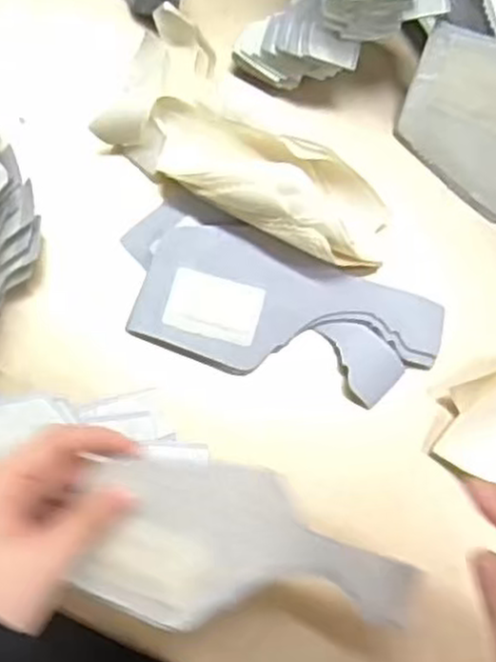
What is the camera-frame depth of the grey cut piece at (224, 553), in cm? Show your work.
Edge pixels: (81, 560), (417, 584)
Real size across the view ~ 16.9 cm
Size in pixels = sqrt((417 - 81)**2 + (584 - 560)**2) = 337 px
Focal length ~ 760 px
Depth = focal length * real size / size in pixels = 760 * 16.9 / 337 = 38.1 cm
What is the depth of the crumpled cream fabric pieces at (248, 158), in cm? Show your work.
Edge pixels: (130, 63), (379, 267)
Real size across the view ~ 19.4 cm
Size in pixels = sqrt((379 - 130)**2 + (267 - 63)**2) = 322 px
Depth = focal length * real size / size in pixels = 760 * 19.4 / 322 = 45.8 cm
